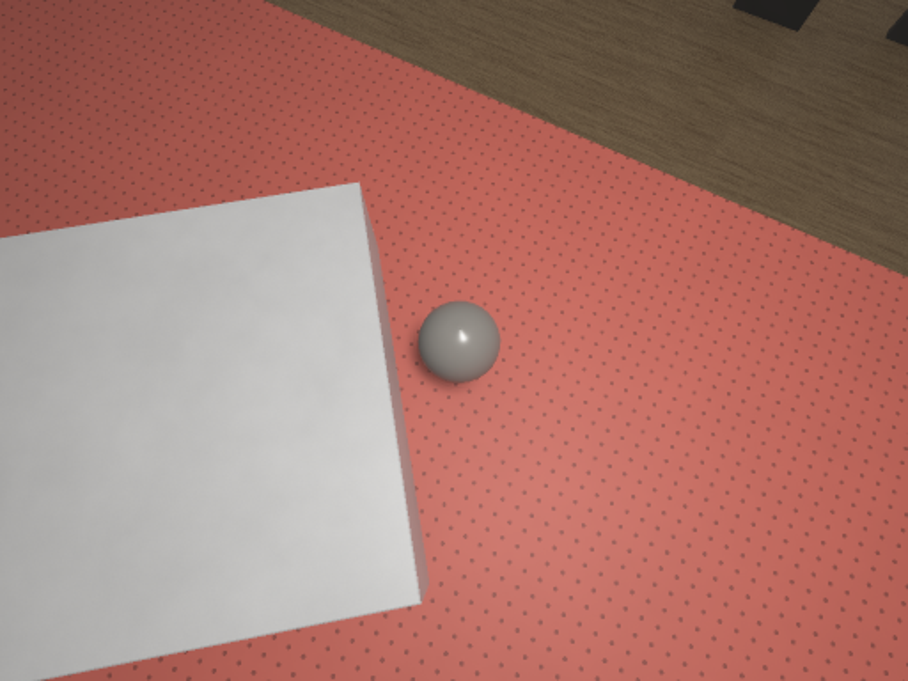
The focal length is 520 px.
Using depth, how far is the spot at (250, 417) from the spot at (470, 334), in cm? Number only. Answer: 13.9
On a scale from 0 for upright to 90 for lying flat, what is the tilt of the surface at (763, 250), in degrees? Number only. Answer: 90
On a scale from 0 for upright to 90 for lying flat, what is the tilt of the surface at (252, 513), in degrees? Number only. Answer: 90
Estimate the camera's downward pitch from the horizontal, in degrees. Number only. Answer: 71
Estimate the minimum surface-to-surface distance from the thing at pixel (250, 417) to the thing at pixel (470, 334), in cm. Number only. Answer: 1.9
